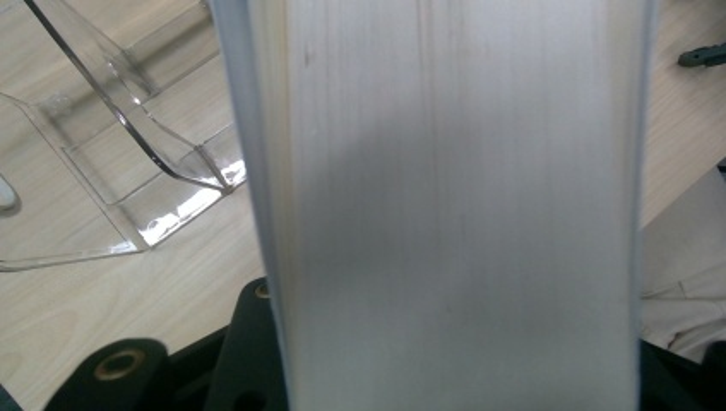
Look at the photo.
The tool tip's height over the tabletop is 20.4 centimetres.
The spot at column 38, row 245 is 0.0 centimetres above the tabletop.
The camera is 31.5 centimetres above the tabletop.
